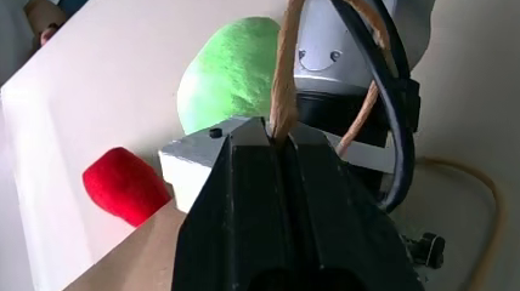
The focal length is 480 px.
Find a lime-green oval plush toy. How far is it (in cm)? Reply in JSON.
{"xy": [226, 83], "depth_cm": 26.5}
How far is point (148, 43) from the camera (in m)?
0.459
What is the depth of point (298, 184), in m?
0.073
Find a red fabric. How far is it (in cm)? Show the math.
Pixel: (124, 186)
Edge pixels: (101, 208), (150, 166)
Size in pixels = sqrt((150 - 101)^2 + (208 - 166)^2) = 65 px
True size: about 3.9 cm
Distance = focal length * true size / size in pixels = 480 * 3.9 / 65 = 28.8 cm
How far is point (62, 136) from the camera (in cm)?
46.2
